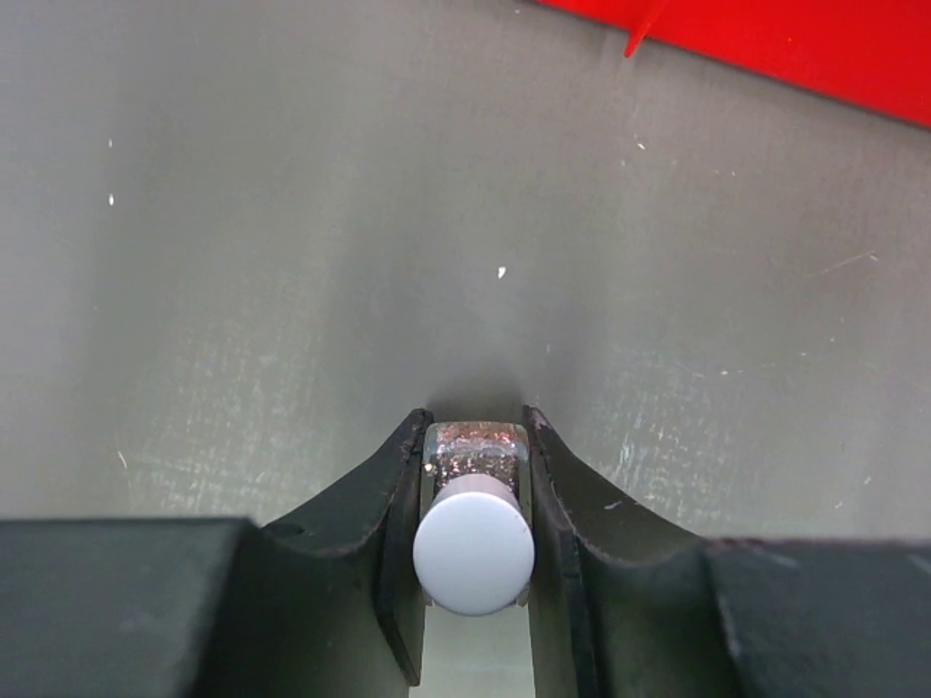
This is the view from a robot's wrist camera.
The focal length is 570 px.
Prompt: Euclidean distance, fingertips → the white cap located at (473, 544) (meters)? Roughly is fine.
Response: 0.06 meters

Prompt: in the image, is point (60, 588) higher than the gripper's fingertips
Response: no

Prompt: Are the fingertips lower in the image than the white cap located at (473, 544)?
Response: no

